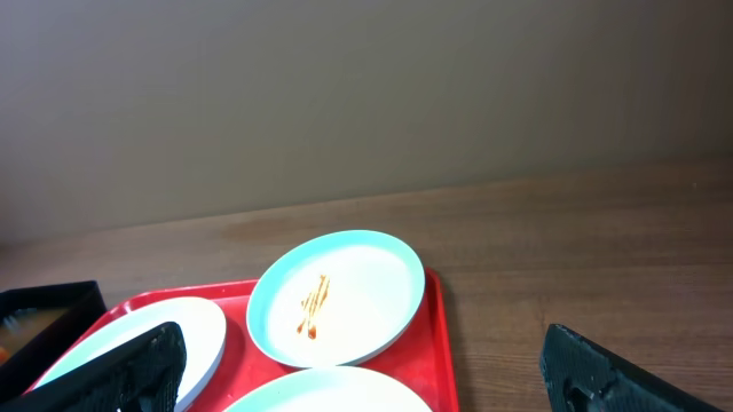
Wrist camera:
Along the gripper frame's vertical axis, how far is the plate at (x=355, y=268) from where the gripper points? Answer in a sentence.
It's 6.9 inches down in the gripper's frame.
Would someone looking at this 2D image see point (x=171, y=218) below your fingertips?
No.
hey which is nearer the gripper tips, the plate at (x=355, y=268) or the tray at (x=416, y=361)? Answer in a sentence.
That would be the tray.
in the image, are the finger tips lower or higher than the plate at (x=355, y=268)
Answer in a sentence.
In the image, the finger tips appear lower than the plate at (x=355, y=268).
